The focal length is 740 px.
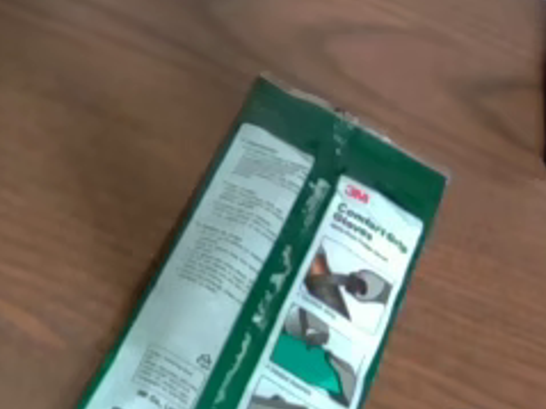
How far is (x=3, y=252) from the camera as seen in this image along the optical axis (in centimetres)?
40.6

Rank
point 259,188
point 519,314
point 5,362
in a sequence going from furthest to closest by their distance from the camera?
point 519,314 > point 259,188 > point 5,362

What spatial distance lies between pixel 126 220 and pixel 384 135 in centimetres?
18.1

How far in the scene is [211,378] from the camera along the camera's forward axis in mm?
389

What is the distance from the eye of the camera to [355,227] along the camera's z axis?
1.515ft

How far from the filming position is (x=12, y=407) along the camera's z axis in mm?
380

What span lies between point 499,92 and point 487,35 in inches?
1.79

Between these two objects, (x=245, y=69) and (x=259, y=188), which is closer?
(x=259, y=188)

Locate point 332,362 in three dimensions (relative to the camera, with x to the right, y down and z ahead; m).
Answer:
(0.031, 0.087, 0.423)

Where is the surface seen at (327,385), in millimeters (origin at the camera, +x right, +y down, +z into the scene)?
(28, 98, 416)

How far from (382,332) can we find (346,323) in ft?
0.078

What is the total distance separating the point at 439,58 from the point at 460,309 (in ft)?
0.580

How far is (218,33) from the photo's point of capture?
49.8 cm

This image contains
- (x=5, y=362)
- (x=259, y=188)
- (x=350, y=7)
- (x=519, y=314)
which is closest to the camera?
(x=5, y=362)

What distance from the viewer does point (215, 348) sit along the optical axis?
397 mm

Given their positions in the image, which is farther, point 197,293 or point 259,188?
point 259,188

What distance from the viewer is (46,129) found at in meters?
0.440

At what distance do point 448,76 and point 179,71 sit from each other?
188 mm

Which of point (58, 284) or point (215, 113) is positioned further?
point (215, 113)

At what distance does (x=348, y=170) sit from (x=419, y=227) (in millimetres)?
56

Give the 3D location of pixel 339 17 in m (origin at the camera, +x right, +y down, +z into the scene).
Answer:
(0.044, -0.130, 0.530)

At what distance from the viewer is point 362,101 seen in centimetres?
51.0

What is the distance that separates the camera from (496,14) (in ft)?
1.863
